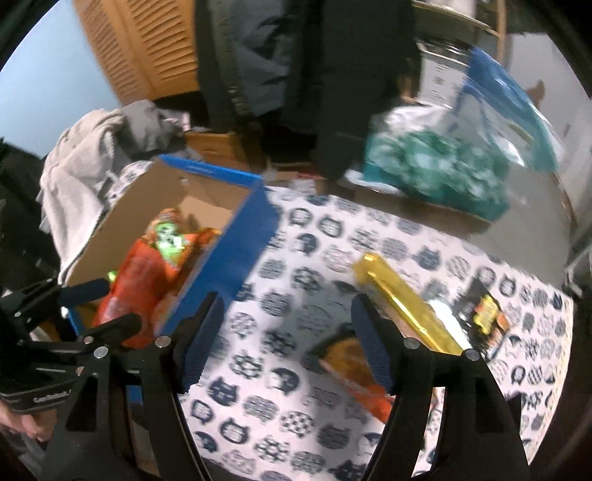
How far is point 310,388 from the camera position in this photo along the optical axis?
0.23m

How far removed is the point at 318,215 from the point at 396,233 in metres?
0.12

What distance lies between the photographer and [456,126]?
365 millimetres

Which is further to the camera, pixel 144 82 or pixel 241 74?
pixel 144 82

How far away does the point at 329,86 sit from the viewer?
1.074 ft

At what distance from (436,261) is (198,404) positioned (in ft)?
1.24

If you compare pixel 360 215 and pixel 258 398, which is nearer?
pixel 258 398

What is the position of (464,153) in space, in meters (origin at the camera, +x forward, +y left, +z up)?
(0.307, -0.330, 0.160)

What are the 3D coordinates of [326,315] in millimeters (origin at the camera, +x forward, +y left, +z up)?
(273, -51, -96)

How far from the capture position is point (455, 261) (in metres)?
0.27

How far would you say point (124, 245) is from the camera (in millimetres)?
328

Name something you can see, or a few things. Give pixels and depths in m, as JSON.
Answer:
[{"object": "orange-and-gold snack bag", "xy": [403, 310], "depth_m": 0.226}, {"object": "cat-print tablecloth", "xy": [281, 303], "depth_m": 0.278}]

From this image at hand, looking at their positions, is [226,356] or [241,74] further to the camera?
[241,74]

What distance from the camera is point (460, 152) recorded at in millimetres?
315

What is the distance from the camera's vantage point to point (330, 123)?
36.9 cm

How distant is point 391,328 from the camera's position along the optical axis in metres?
0.08

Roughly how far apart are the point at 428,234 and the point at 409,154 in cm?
14.4

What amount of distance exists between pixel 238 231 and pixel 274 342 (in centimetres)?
13.9
